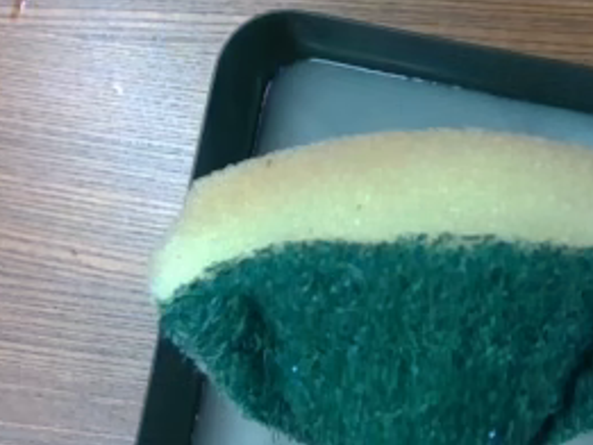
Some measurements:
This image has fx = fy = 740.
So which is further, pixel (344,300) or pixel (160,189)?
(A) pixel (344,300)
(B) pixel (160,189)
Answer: (B) pixel (160,189)
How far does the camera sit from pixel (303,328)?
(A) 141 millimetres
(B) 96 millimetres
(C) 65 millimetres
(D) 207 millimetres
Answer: (C) 65 millimetres
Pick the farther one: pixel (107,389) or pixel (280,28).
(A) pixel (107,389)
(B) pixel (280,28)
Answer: (A) pixel (107,389)
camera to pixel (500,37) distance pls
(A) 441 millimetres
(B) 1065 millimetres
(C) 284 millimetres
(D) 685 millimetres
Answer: (C) 284 millimetres
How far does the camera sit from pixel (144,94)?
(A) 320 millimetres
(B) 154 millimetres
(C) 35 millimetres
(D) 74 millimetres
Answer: (A) 320 millimetres
